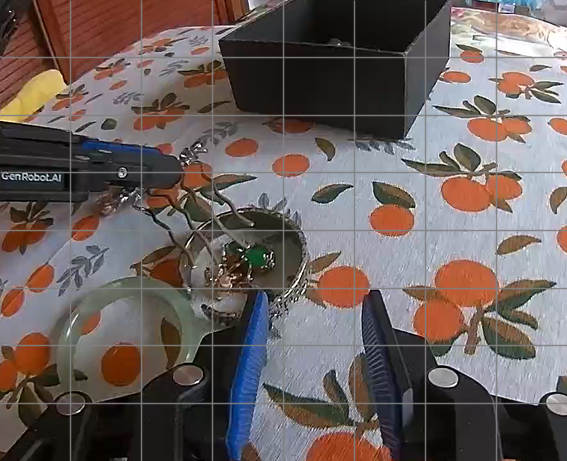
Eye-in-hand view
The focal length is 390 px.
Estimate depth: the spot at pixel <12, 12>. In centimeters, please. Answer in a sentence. The camera depth at the spot at pixel <12, 12> is 13.3 cm.
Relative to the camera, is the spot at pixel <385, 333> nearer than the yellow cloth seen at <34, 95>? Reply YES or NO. YES
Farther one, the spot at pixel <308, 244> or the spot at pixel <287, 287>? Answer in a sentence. Ranking the spot at pixel <308, 244> and the spot at pixel <287, 287> by depth, the farther comes out as the spot at pixel <308, 244>.
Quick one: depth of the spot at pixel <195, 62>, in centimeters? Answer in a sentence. From the lens, the spot at pixel <195, 62> is about 36.5 cm away.
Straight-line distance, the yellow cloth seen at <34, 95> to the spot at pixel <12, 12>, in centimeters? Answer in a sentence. The straight-line distance between the yellow cloth seen at <34, 95> and the spot at pixel <12, 12> is 57.5 cm.
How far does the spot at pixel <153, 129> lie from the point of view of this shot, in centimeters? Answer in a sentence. Measured from the camera, the spot at pixel <153, 129> is 28.3 cm away.
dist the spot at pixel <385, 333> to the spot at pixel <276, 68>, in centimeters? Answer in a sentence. The spot at pixel <276, 68> lies at a distance from the spot at pixel <385, 333> of about 18.7 cm.
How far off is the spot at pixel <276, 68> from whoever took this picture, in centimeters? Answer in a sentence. In this image, the depth of the spot at pixel <276, 68> is roughly 22.8 cm.
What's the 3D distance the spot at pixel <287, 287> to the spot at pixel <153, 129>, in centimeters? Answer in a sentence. The spot at pixel <287, 287> and the spot at pixel <153, 129> are 19.1 cm apart.
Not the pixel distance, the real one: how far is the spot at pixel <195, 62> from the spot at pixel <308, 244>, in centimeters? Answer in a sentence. The spot at pixel <195, 62> and the spot at pixel <308, 244> are 27.4 cm apart.
